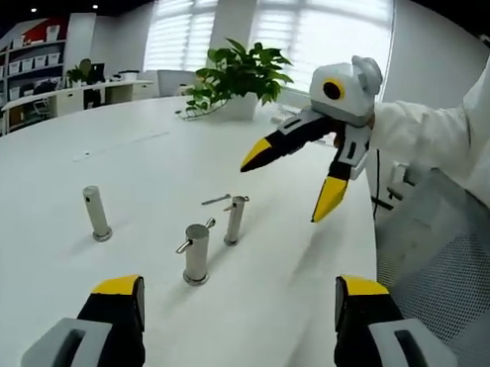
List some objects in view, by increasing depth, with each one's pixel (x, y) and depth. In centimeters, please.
- silver metal cylinder: [195, 247]; 16.7 cm
- silver metal cylinder: [102, 231]; 20.9 cm
- silver metal cylinder: [236, 210]; 22.3 cm
- green potted plant: [239, 77]; 76.8 cm
- white desk: [116, 87]; 273.9 cm

